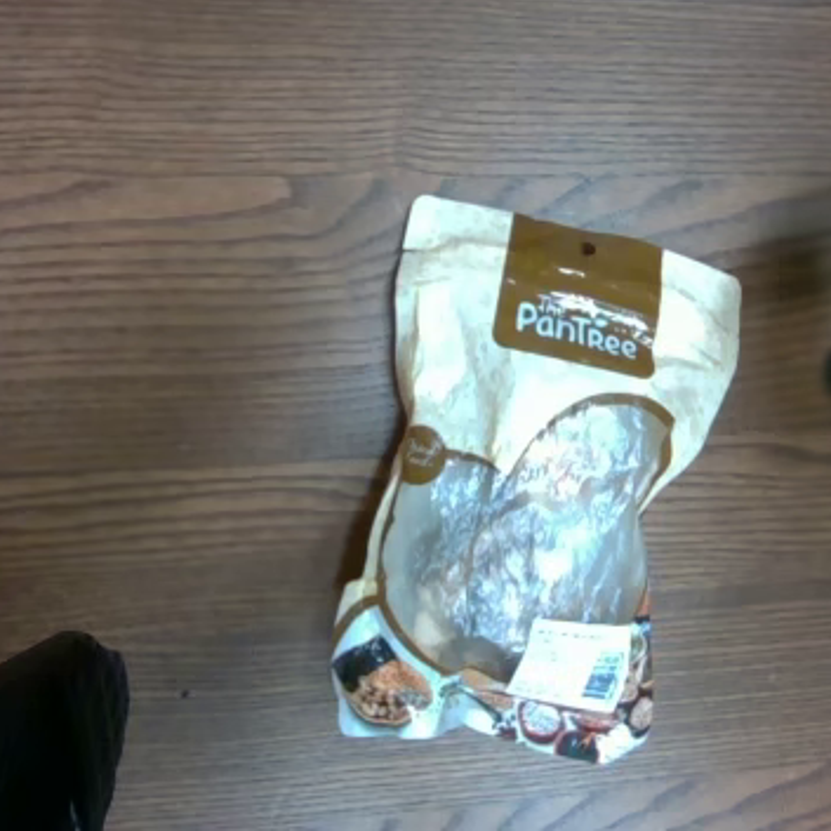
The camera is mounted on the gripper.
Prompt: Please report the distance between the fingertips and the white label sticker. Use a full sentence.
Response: The distance separating the white label sticker from the fingertips is 23.1 cm.

